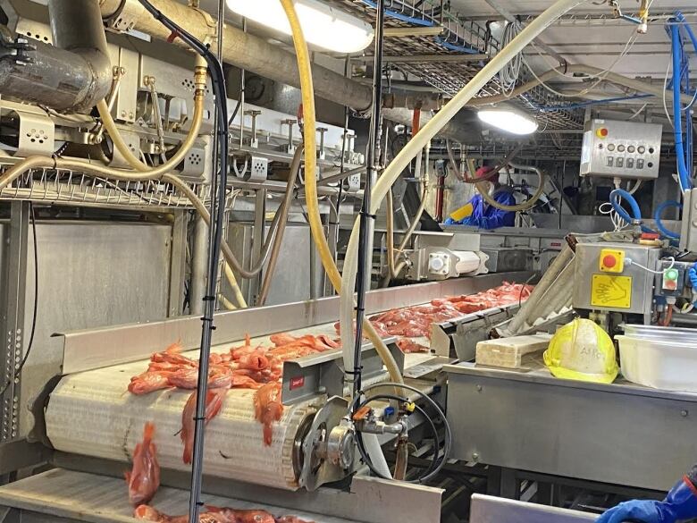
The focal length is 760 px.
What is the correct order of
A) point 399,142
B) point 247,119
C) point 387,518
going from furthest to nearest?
point 399,142 > point 247,119 > point 387,518

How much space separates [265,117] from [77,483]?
268cm

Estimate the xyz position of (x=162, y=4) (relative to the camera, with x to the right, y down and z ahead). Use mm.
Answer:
(-749, -1031, 3061)

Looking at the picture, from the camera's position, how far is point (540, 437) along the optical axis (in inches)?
109

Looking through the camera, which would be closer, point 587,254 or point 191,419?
point 191,419

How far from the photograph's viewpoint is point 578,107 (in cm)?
600

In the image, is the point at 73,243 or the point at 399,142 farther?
the point at 399,142

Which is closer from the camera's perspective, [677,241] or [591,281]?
[591,281]

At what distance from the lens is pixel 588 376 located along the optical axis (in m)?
2.73

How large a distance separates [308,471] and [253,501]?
0.25 meters

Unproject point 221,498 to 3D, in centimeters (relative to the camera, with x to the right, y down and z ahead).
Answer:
(-38, 70, 226)

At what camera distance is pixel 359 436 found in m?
2.22

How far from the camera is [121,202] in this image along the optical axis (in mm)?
3436

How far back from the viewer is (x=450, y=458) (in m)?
2.96

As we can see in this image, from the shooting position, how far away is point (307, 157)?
2.19m

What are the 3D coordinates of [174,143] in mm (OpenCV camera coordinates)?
(-827, -561, 3625)

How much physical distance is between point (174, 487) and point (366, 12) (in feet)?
7.68

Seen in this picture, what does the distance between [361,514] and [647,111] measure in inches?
211

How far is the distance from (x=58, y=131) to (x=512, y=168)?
7.58 metres

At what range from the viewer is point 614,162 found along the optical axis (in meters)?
5.13

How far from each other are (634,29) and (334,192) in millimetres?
2149

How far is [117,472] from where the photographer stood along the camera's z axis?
2.35 meters

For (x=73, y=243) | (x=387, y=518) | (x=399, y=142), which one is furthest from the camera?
(x=399, y=142)
